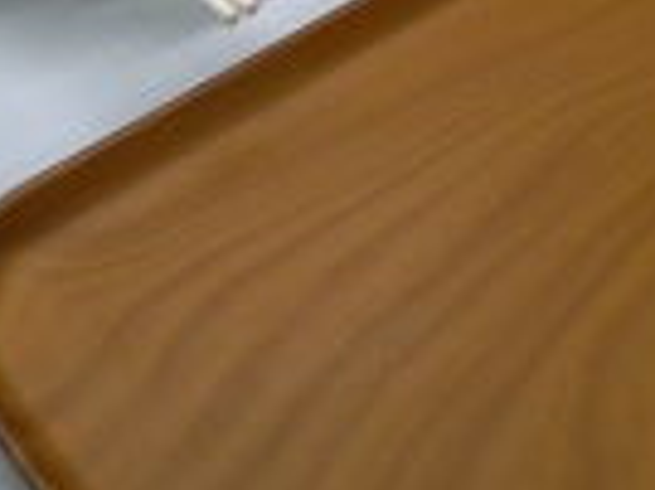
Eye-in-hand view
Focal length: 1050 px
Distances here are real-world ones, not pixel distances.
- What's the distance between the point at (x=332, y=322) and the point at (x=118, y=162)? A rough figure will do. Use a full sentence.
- The straight-line distance between the point at (x=332, y=322) and the point at (x=118, y=162) is 58 millimetres.
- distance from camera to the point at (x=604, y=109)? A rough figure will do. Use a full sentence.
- In camera coordinates, the point at (x=604, y=109) has a depth of 248 millimetres.
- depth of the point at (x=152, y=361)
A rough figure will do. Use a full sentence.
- As far as I can tell, the point at (x=152, y=361) is 201 millimetres from the camera.
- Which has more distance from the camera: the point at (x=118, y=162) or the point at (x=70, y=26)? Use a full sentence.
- In this photo, of the point at (x=70, y=26) and the point at (x=118, y=162), the more distant one is the point at (x=70, y=26).
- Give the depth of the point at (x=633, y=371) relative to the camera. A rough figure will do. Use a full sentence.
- From the viewpoint of this photo, the point at (x=633, y=371) is 205 millimetres away.
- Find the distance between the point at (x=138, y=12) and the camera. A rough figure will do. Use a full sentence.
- Seen from the camera, the point at (x=138, y=12) lies at a depth of 266 millimetres.
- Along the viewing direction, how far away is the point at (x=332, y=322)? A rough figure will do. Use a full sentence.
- Measured from the camera, the point at (x=332, y=322) is 209 millimetres away.
